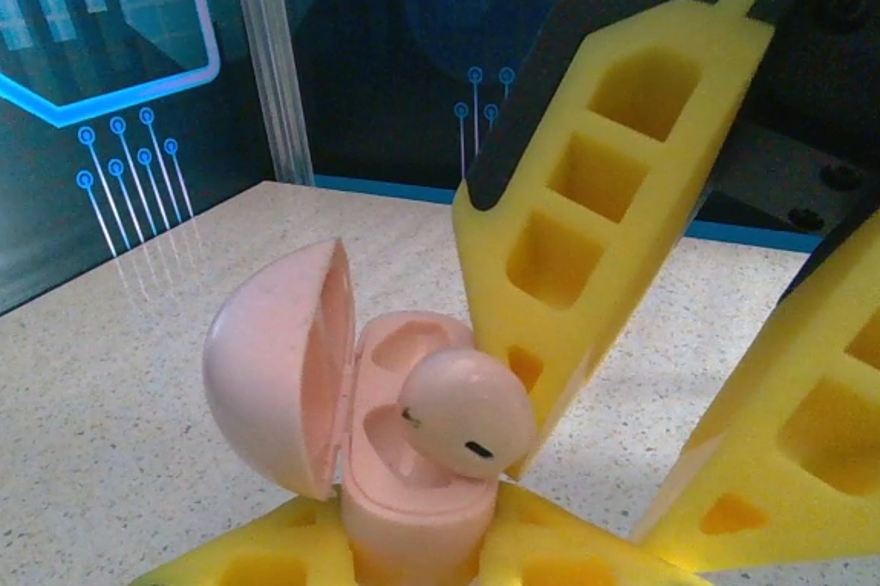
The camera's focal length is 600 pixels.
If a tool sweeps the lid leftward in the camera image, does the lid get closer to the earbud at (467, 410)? No
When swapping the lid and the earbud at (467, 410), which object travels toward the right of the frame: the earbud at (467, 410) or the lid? The lid
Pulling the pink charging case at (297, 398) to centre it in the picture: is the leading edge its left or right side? Right
